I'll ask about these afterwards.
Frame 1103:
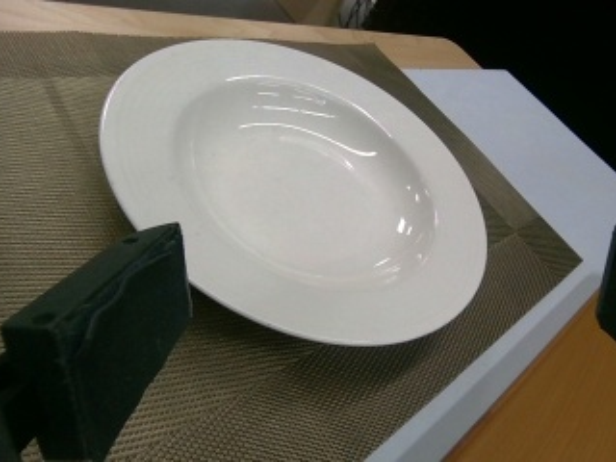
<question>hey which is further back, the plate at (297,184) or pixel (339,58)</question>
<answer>pixel (339,58)</answer>
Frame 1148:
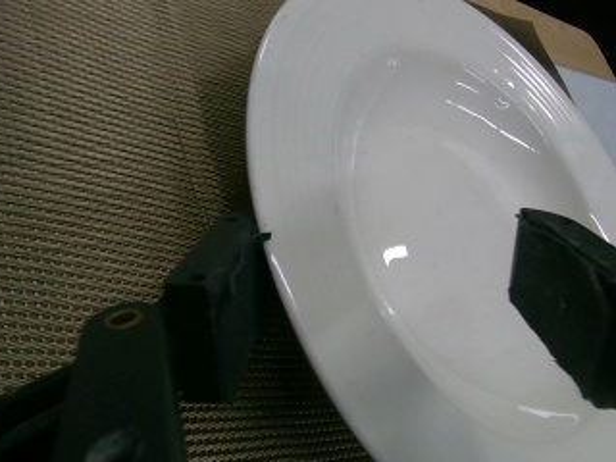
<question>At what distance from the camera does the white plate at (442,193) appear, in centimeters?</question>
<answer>17.6</answer>
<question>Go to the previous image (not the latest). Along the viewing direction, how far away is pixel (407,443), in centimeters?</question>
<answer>18.5</answer>
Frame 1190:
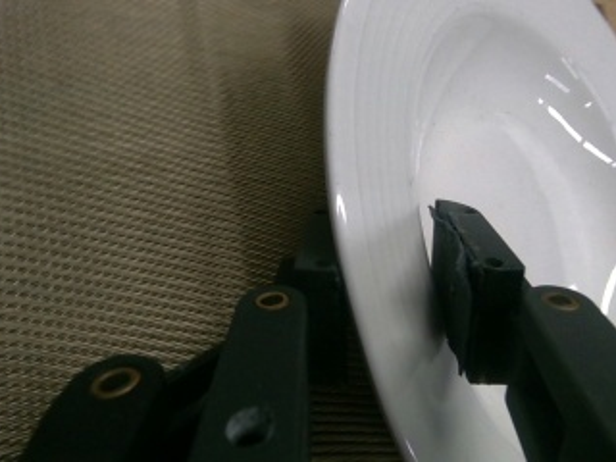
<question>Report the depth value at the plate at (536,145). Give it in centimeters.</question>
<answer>17.5</answer>
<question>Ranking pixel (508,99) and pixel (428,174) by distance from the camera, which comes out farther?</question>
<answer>pixel (508,99)</answer>
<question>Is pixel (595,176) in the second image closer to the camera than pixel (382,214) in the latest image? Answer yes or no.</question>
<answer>no</answer>
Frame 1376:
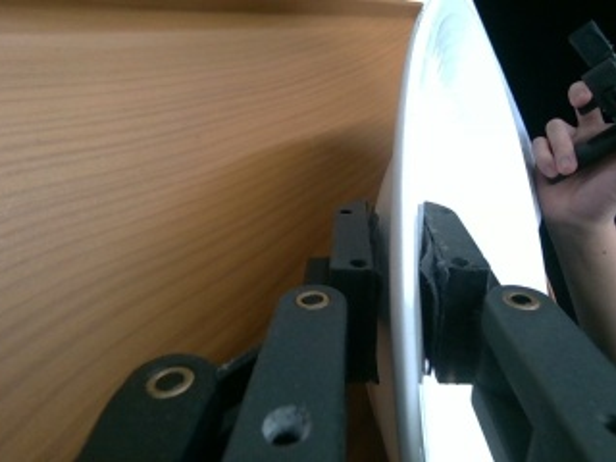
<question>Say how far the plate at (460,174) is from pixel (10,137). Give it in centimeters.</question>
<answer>17.8</answer>
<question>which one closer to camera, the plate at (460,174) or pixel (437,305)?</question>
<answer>pixel (437,305)</answer>
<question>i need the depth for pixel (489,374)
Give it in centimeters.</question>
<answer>6.9</answer>
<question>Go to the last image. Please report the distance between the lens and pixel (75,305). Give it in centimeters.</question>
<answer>8.7</answer>
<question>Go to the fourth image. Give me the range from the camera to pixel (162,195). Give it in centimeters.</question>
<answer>10.7</answer>
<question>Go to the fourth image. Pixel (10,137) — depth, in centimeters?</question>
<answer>8.7</answer>
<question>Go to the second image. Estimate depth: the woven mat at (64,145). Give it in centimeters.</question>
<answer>11.6</answer>
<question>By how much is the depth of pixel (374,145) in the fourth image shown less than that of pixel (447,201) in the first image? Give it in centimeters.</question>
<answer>6.5</answer>
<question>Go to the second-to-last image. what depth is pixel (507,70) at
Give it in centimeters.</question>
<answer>16.5</answer>
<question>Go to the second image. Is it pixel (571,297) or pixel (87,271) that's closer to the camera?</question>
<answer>pixel (571,297)</answer>
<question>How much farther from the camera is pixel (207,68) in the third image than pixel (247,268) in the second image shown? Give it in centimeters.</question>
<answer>5.3</answer>
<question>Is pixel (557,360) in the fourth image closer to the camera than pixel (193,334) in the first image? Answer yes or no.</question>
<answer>yes</answer>
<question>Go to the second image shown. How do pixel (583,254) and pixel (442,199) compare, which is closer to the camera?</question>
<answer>pixel (583,254)</answer>
